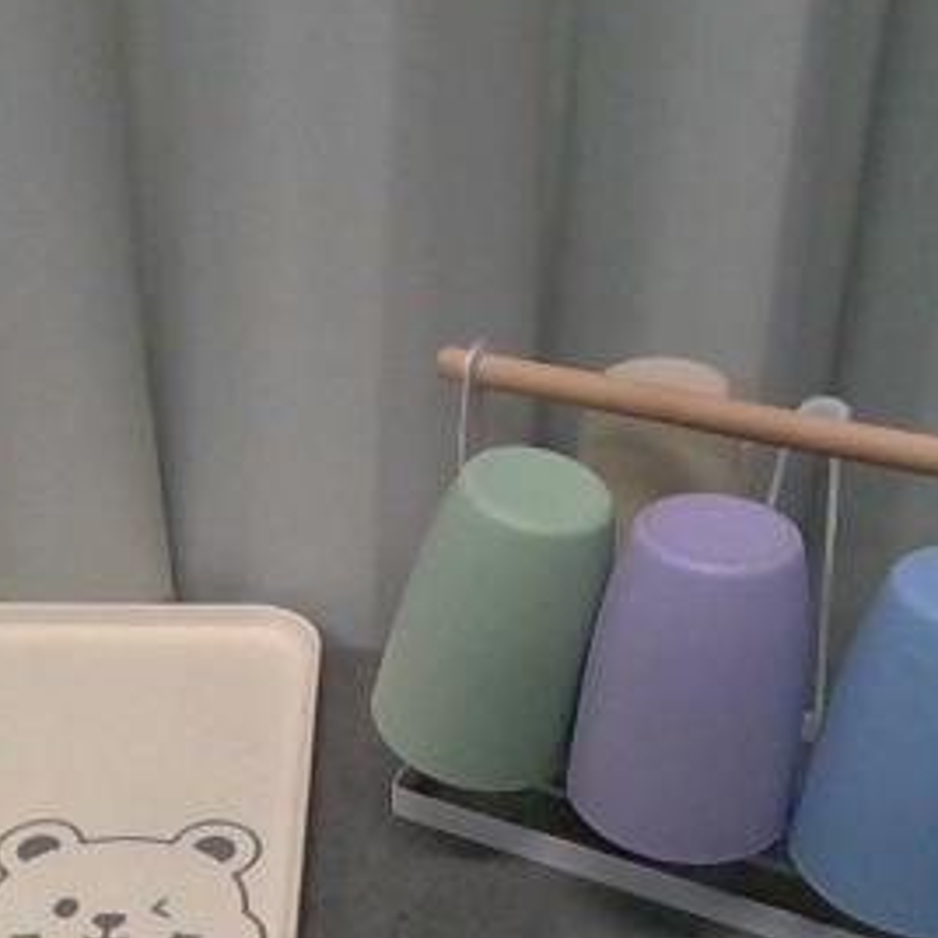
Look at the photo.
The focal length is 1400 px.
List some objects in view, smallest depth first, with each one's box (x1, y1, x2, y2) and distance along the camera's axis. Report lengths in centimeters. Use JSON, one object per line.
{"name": "purple cup", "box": [567, 494, 812, 864], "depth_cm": 44.8}
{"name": "green cup", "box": [371, 448, 616, 791], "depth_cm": 48.6}

